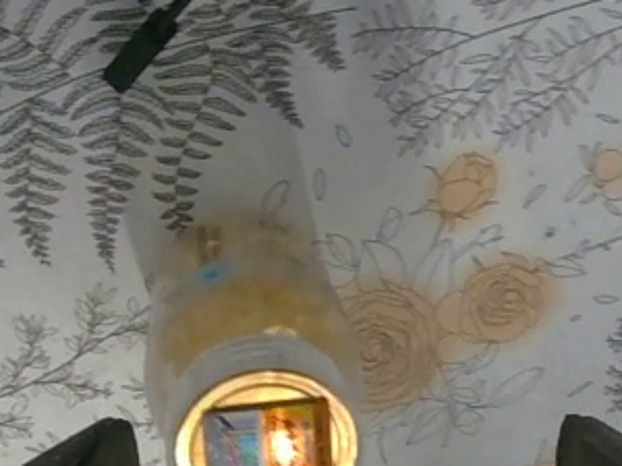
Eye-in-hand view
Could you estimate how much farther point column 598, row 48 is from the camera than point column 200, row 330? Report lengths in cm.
about 6.6 cm
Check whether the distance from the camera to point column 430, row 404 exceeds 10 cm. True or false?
true
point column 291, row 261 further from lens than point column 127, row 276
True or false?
false
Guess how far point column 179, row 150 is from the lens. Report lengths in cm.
about 25.3 cm
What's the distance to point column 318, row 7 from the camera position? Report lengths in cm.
about 24.7 cm
